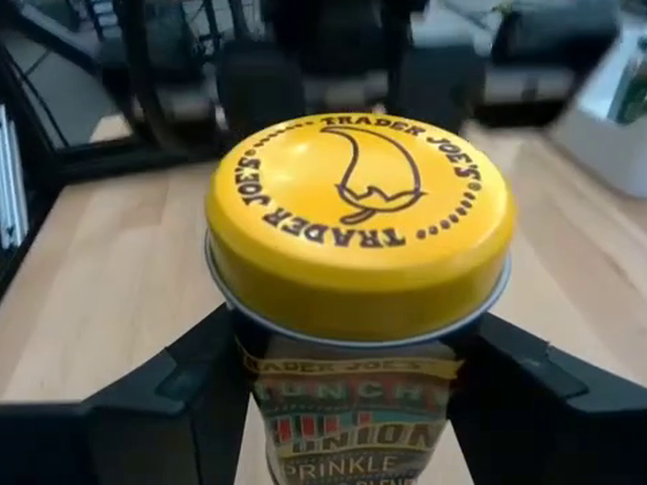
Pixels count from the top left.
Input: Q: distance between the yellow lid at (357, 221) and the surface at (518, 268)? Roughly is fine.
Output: ~0.34 m.
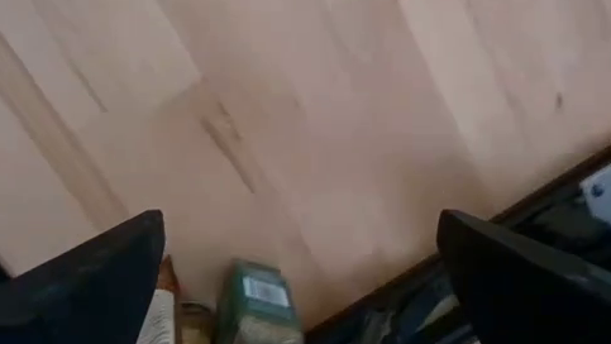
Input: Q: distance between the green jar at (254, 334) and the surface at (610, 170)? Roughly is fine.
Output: ~0.29 m.
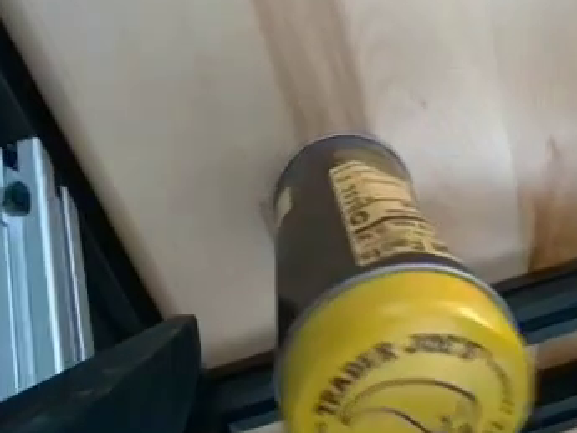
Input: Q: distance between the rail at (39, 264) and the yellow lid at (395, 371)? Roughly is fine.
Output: ~0.12 m.
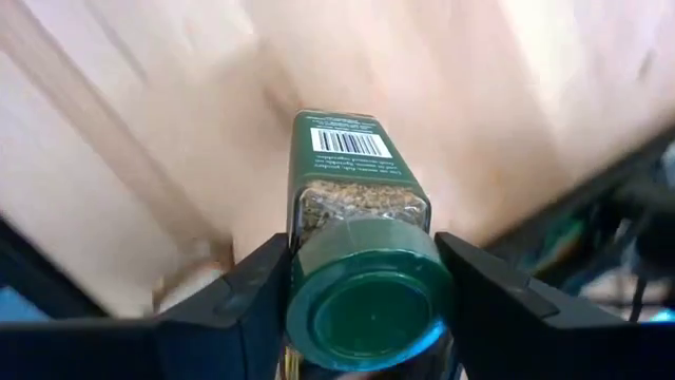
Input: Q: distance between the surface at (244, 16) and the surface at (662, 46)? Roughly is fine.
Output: ~0.28 m.
